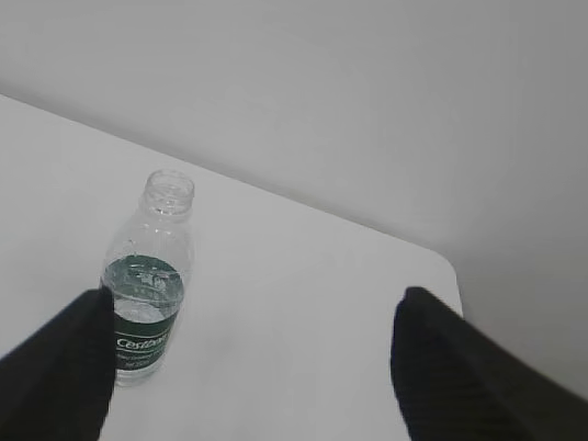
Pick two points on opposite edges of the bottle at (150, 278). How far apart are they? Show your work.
Actual size ≈ 5.4 cm
Edges: (104, 265), (184, 289)
Apparent size = √((184 − 104)² + (289 − 265)²) = 84 px
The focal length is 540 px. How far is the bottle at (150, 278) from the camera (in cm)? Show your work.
Depth = focal length × actual size ÷ apparent size = 540 × 5.4 ÷ 84 = 34.7 cm
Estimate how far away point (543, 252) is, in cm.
63.7
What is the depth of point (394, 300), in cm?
56.9
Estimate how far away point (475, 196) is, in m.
0.62
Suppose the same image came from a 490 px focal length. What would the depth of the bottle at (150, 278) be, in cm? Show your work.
Depth = focal length × actual size ÷ apparent size = 490 × 5.4 ÷ 84 = 31.5 cm
